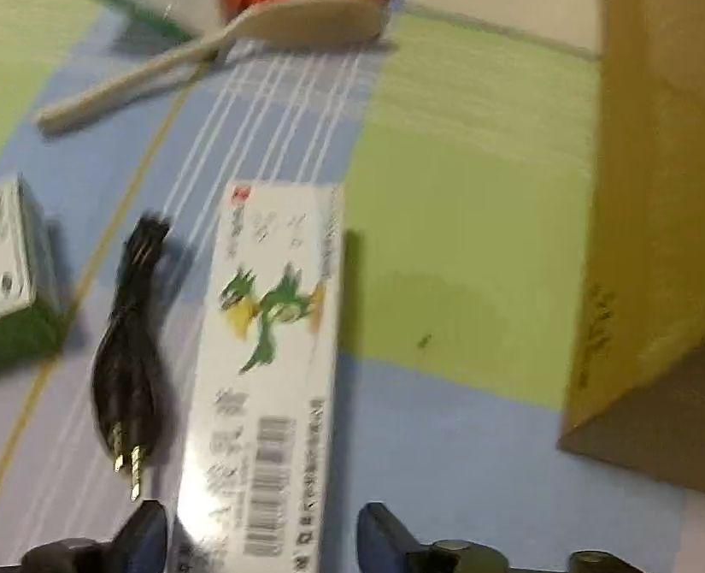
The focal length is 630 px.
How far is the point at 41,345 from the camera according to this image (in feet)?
0.628

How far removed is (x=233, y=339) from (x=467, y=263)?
8.8cm

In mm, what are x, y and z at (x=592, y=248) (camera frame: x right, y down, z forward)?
(85, -15, 215)

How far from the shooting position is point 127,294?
19.4cm

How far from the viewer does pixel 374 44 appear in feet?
0.868

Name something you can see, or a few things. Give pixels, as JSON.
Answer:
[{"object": "black cable", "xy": [126, 354]}]

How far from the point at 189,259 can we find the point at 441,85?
126 mm

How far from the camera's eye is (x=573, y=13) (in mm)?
283

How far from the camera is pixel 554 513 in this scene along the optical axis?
0.595ft

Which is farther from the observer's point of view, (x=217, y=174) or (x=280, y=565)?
(x=217, y=174)

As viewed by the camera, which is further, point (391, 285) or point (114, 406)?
point (391, 285)

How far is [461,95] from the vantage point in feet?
0.832

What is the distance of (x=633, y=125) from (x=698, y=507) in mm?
125

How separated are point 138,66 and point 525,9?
179 mm

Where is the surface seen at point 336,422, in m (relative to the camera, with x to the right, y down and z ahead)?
(-0.005, 0.041, 0.191)

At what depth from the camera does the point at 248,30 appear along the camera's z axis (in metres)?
0.249

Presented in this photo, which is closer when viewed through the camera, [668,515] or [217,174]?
[668,515]

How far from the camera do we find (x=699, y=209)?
12.1cm
